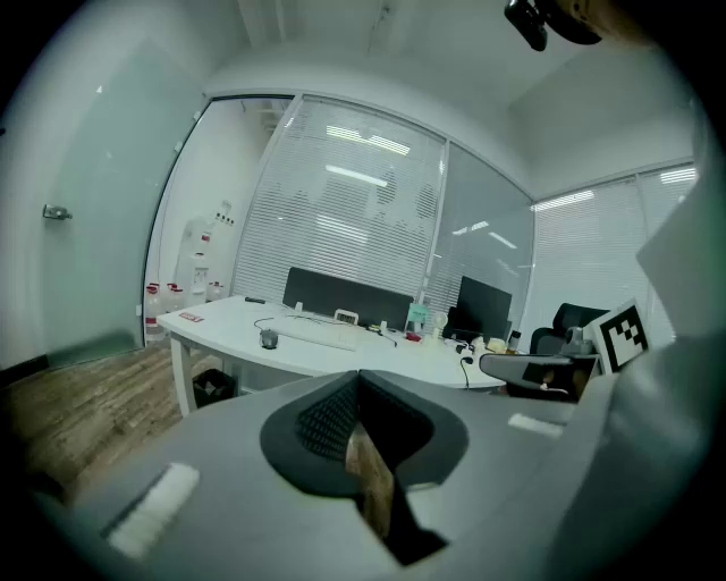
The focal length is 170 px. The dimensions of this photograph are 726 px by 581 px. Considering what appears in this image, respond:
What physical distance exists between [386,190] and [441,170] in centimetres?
54.6

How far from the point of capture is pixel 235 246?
91.6cm

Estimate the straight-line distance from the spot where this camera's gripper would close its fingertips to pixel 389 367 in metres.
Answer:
0.530

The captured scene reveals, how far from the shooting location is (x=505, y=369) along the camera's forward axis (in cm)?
13.4

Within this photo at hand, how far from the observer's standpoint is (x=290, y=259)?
39.66 inches

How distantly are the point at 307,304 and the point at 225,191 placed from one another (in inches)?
96.73

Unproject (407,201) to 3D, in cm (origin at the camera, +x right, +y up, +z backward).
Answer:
(34.7, 61.4, -112.4)

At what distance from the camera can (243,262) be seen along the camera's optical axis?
0.951 m

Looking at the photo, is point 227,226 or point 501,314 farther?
point 227,226

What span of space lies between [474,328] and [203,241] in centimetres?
285.8

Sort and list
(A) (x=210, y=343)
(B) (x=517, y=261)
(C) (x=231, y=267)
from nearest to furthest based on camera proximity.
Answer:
(A) (x=210, y=343), (C) (x=231, y=267), (B) (x=517, y=261)

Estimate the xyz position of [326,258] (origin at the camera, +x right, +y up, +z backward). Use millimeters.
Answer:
(-207, 181, -1047)

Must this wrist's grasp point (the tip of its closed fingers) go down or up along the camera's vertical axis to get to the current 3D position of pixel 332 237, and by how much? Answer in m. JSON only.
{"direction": "up", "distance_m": 0.365}

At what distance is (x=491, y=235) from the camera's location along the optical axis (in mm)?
1233

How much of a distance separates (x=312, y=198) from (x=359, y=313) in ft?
2.619

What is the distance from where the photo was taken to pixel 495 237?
124.0 centimetres

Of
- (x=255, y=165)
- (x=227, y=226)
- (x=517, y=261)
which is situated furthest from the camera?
(x=255, y=165)

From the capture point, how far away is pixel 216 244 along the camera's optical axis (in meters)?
1.906

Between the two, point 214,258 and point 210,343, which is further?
point 214,258

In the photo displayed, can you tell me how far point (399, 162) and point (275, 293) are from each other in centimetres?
127.9

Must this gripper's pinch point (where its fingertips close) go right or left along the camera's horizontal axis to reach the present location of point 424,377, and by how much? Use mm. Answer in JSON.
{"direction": "right", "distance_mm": 224}

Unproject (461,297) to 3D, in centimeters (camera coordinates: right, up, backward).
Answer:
(66.5, -7.1, -101.9)

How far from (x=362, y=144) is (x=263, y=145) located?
276.6 centimetres

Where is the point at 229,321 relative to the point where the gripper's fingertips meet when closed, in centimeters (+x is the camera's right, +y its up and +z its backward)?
(-51.1, -8.2, -45.5)

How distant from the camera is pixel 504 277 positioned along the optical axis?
50.21 inches

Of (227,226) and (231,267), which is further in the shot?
(227,226)

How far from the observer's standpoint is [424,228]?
1154 millimetres
